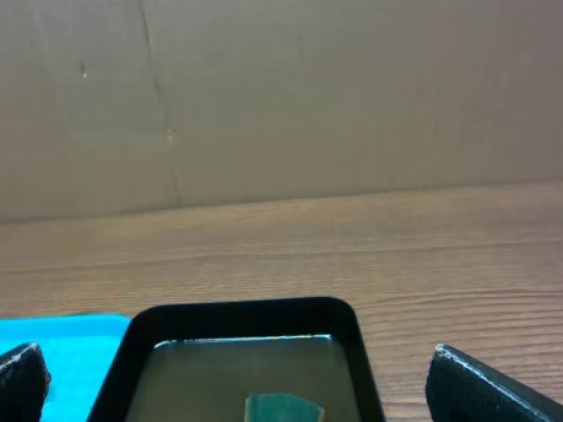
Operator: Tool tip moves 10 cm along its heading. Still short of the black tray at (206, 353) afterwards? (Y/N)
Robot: Y
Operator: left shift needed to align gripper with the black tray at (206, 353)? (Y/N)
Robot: Y
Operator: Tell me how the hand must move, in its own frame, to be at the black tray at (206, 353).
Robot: left by 2.5 cm, down by 17.7 cm and forward by 19.2 cm
